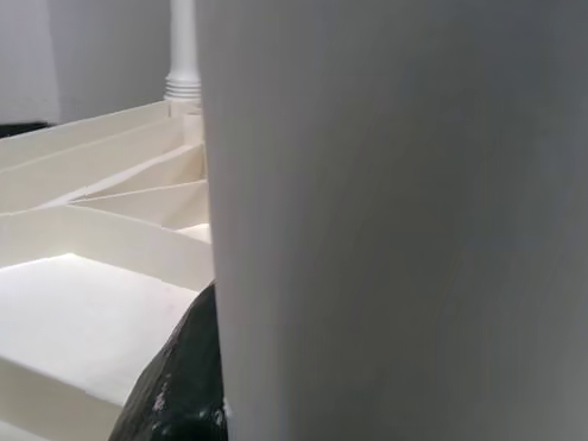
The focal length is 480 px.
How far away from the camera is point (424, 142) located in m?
0.05

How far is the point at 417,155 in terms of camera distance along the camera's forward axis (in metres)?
0.05

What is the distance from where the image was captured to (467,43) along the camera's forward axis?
0.140 ft

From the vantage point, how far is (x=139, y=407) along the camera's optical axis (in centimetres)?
6.1

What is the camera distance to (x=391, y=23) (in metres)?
0.04

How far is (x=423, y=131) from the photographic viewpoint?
0.152 feet

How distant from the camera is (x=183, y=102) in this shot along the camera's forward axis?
48.6 cm

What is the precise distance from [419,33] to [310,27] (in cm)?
1.0

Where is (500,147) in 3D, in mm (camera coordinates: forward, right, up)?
(46, 20, 7)

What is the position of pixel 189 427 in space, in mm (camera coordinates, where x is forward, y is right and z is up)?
(57, -12, -25)

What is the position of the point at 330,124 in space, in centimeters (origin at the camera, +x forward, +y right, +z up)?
(4.8, 0.4, 1.0)

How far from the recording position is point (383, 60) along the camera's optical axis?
44 millimetres

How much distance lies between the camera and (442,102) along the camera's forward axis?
45 mm
